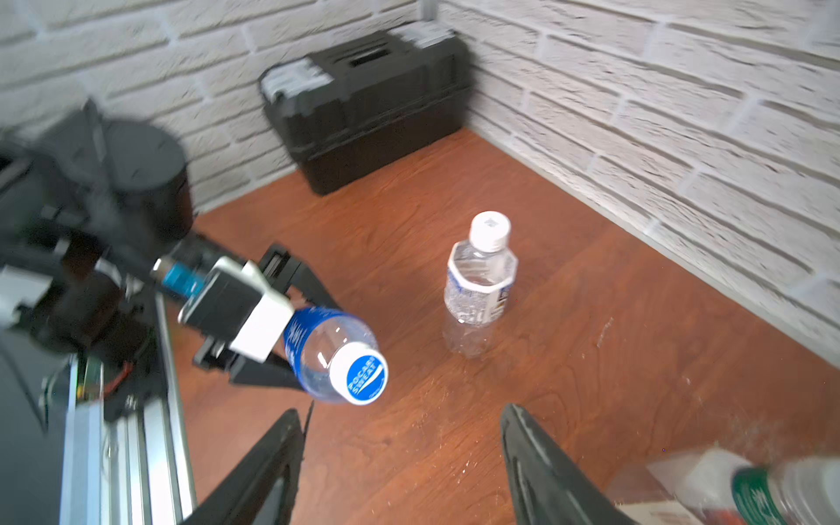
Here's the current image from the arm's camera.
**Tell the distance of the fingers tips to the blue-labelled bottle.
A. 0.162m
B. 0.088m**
B

